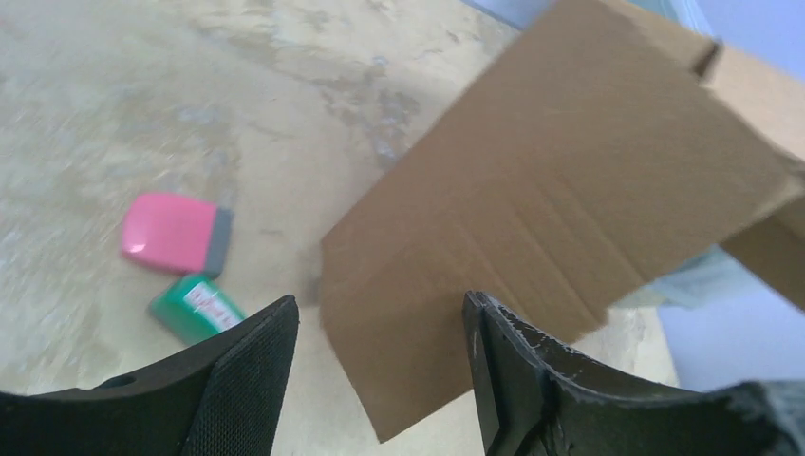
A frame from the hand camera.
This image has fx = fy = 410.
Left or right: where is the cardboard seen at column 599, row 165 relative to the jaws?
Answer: right
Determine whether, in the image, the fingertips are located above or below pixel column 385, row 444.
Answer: above
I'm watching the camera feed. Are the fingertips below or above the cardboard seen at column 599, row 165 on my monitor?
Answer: below
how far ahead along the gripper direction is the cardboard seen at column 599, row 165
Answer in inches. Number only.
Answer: 0.9
